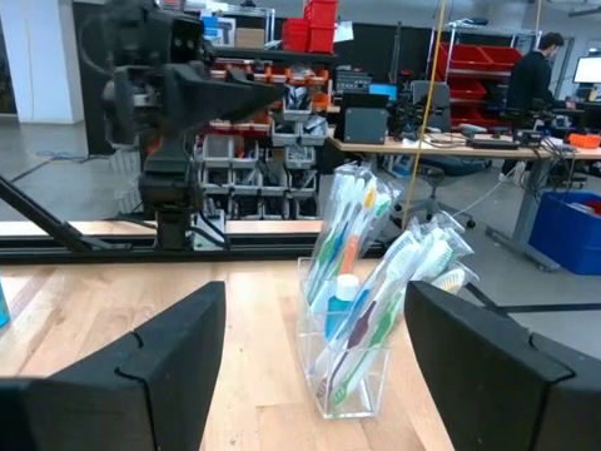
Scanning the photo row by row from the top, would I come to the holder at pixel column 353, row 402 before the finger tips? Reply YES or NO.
NO

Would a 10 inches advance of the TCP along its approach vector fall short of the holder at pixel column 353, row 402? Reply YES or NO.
NO

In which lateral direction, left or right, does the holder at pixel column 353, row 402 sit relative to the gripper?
Right

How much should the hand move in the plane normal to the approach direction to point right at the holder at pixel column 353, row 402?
2.5 inches to the right, 9.2 inches down

